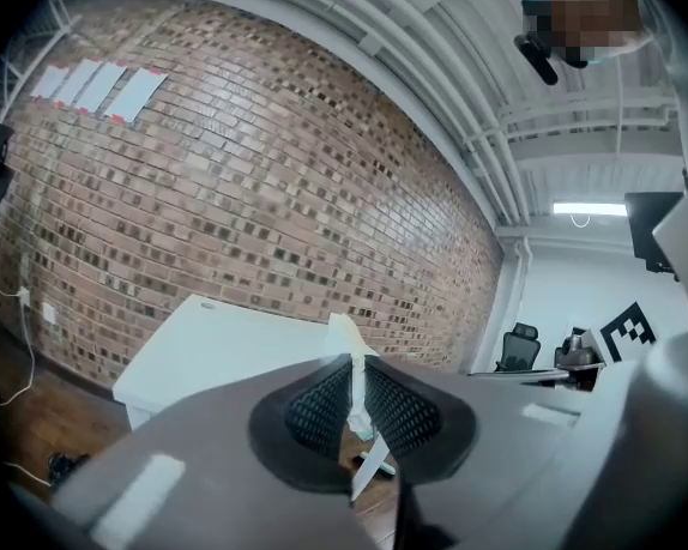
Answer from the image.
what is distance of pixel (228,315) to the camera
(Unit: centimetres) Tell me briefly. The depth of pixel (228,315) is 62.8 centimetres.
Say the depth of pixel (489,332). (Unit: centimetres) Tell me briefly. The camera sees pixel (489,332) at a depth of 249.6 centimetres.
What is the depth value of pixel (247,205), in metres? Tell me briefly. The estimated depth of pixel (247,205) from the camera is 0.723 metres.
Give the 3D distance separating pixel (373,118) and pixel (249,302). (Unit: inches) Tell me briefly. The distance of pixel (373,118) from pixel (249,302) is about 52.6 inches.
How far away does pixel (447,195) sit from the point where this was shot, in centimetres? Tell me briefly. From where the picture was taken, pixel (447,195) is about 144.5 centimetres away.
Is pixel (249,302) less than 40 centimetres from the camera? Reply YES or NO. NO
